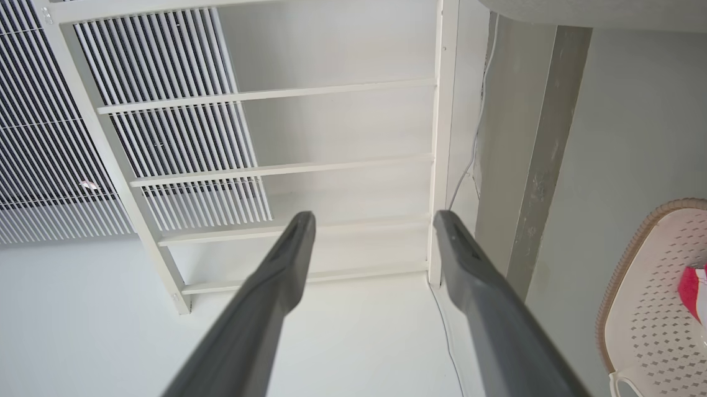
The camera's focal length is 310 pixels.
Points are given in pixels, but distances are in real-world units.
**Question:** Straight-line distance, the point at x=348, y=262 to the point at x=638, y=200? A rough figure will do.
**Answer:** Roughly 0.78 meters.

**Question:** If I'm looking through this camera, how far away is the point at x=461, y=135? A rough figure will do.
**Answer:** Roughly 0.98 meters.

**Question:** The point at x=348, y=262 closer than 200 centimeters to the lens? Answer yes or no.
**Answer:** Yes.

